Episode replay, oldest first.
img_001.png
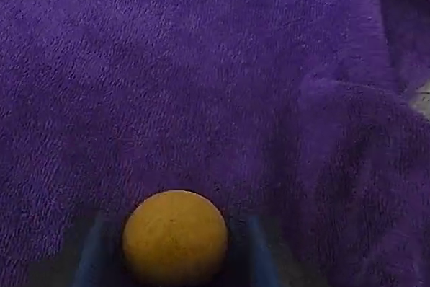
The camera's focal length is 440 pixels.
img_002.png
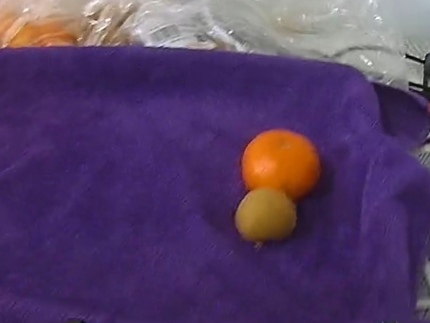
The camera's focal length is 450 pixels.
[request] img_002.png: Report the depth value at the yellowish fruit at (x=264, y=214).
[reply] 205 millimeters
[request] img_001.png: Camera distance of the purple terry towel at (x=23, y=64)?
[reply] 165 millimeters
